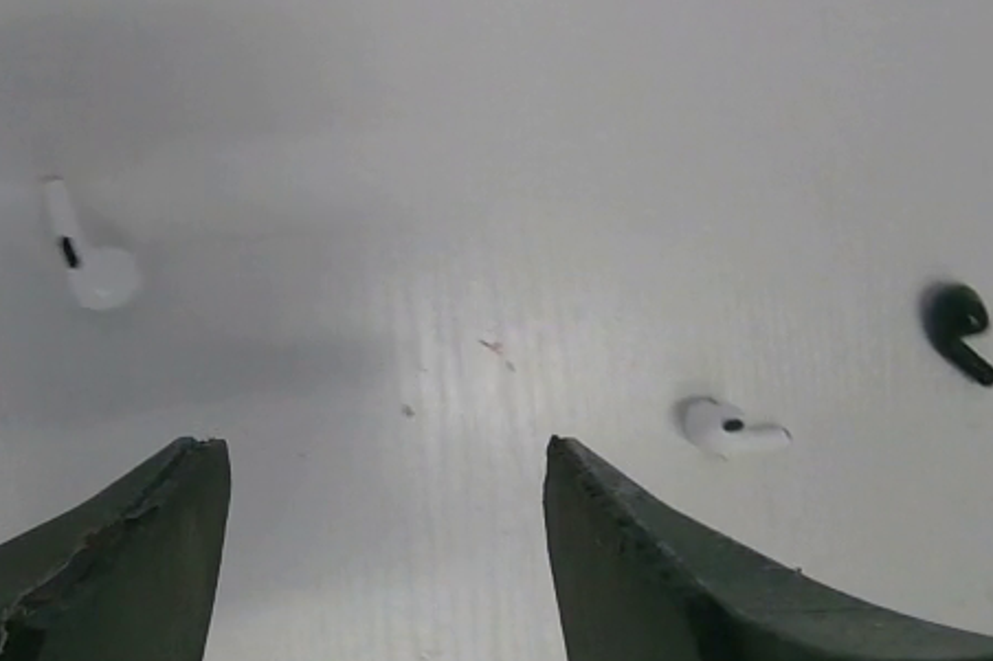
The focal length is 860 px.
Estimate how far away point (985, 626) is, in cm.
25.9
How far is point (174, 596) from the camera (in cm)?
11.5
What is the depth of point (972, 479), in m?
0.253
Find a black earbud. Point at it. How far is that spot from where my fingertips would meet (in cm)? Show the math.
Where the fingertips would meet: at (381, 455), depth ≈ 14.9 cm
Black earbud: at (954, 310), depth ≈ 24.1 cm
Forward = object depth - fingertip depth = 24.1 - 14.9 = 9.2 cm
Right of the fingertips ≈ 16.2 cm
Down from the fingertips ≈ -2.9 cm
Straight-line distance = √(forward² + right² + down²) = √(9.2² + 16.2² + (-2.9)²) = 18.9 cm
